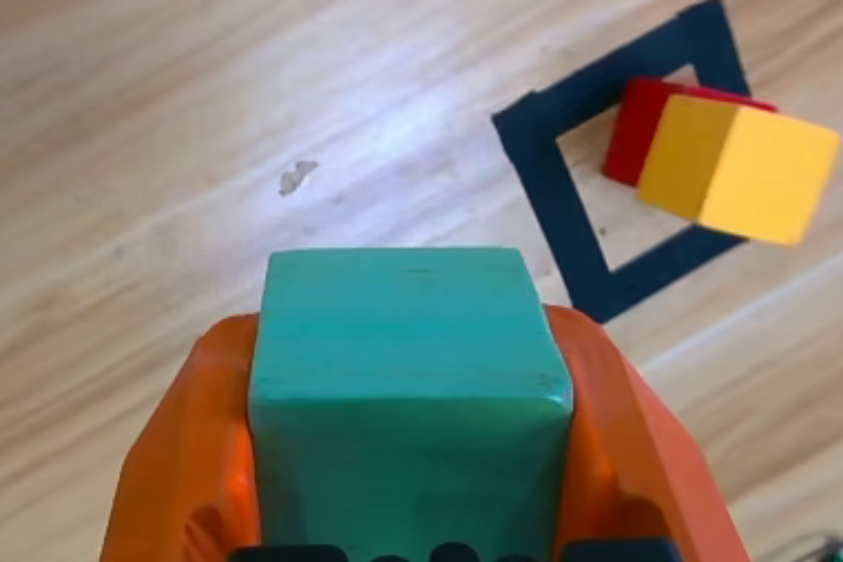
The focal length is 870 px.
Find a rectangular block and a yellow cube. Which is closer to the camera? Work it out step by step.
Rectangular block: pixel (410, 377), depth ≈ 11.4 cm
Yellow cube: pixel (744, 171), depth ≈ 27.6 cm
Depths: 11.4 < 27.6
Answer: rectangular block
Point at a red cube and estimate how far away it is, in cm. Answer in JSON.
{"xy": [644, 98], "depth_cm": 32.6}
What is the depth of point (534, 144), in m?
0.341
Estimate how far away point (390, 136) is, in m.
0.329
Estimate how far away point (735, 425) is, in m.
0.397
